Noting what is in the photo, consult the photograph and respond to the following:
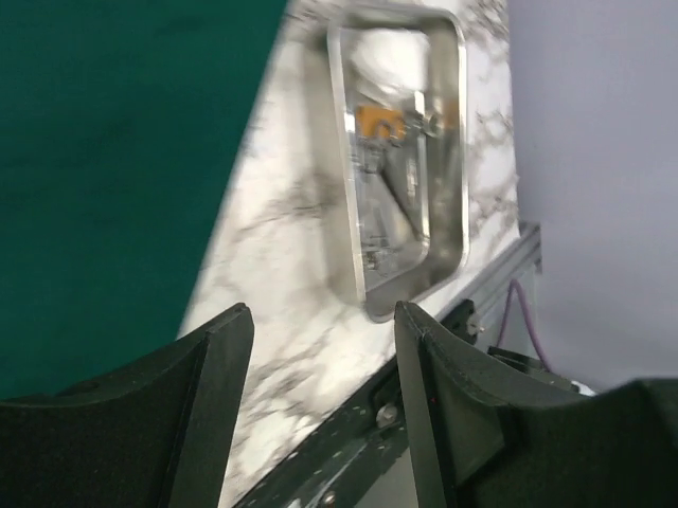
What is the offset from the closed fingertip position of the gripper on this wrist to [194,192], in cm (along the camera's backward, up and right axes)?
(-10.8, 6.1, -8.5)

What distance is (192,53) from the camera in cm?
24.3

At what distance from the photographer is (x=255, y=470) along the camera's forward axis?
335mm

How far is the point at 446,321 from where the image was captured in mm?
500

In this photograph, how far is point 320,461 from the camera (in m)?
0.385

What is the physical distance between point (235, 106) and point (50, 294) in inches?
6.04

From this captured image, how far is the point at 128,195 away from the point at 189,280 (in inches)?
2.51

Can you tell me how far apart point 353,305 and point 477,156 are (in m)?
0.252

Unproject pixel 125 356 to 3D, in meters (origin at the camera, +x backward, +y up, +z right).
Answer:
(-0.243, -0.057, -0.128)

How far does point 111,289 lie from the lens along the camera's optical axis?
232 millimetres

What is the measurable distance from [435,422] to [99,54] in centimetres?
23.6

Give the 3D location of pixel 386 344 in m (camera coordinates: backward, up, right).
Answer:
(-0.430, -0.088, 0.045)

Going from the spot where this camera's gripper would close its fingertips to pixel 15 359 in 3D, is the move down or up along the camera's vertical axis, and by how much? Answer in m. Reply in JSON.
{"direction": "down", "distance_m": 0.031}

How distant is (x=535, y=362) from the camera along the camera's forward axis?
1.332 feet

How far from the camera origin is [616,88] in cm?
48.8

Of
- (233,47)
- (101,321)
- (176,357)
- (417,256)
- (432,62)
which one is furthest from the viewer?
(417,256)

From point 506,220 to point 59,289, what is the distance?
53.2cm

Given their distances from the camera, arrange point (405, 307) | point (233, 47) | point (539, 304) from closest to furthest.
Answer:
point (405, 307) → point (233, 47) → point (539, 304)

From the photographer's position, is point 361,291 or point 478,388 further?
point 361,291

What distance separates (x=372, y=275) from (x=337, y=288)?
4.1cm

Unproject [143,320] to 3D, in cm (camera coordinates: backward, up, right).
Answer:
(-24.7, -3.6, -11.9)

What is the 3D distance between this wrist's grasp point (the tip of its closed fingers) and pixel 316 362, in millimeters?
226

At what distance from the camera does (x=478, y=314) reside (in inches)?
21.87

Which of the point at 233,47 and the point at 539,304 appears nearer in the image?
the point at 233,47

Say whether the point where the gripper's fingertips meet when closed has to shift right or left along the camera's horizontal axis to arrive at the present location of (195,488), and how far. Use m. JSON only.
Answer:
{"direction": "left", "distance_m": 0.025}

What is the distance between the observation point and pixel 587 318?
662 millimetres

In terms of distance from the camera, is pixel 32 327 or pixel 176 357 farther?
pixel 32 327
